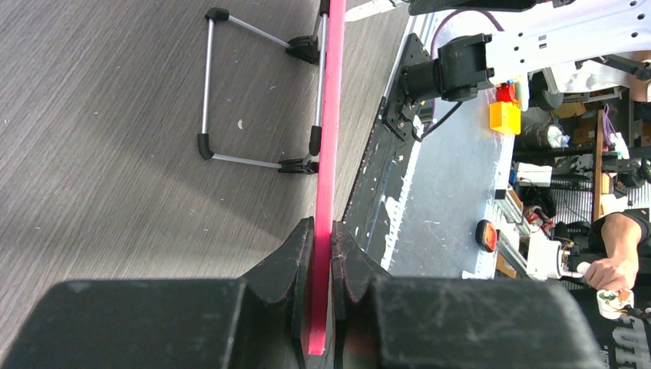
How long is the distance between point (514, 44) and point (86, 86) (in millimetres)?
483

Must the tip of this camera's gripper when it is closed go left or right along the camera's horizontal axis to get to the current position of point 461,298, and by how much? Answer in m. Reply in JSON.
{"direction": "right", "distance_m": 0.016}

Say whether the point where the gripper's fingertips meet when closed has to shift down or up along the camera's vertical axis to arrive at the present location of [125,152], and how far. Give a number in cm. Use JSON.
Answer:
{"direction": "up", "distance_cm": 4.7}

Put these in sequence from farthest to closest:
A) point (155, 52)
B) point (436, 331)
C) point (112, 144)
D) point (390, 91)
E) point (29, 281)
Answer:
point (390, 91), point (155, 52), point (112, 144), point (29, 281), point (436, 331)

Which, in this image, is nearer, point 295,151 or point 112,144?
point 112,144

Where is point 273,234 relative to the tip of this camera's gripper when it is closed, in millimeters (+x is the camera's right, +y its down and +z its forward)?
(-57, 37, 234)

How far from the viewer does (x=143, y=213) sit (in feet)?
0.94

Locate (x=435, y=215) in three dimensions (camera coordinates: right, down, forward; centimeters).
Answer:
(21.7, 5.7, 64.9)

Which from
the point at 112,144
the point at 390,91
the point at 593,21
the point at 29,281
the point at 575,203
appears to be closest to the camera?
the point at 29,281

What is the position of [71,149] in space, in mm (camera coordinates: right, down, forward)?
(-196, -29, 253)

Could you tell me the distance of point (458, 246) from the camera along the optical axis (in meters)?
0.72

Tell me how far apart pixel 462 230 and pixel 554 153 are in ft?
8.38

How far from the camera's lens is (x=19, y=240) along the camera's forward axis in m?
0.23

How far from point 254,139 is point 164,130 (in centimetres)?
9.6

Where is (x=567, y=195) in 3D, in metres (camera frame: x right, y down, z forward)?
(1.990, 0.074, 2.692)

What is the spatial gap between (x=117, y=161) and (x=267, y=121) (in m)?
0.16

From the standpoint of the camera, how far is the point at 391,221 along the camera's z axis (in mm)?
543

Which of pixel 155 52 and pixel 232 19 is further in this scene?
pixel 232 19

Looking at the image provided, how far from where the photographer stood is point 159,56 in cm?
29.9

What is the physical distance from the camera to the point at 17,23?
234 mm

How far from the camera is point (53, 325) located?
1.20 inches

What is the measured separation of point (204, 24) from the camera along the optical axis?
1.083 ft

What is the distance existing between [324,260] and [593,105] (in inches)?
139.81

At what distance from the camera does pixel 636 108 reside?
2673 millimetres

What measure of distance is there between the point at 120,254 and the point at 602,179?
3.02 meters

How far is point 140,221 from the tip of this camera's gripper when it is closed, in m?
0.21

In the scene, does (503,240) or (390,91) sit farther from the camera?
(503,240)
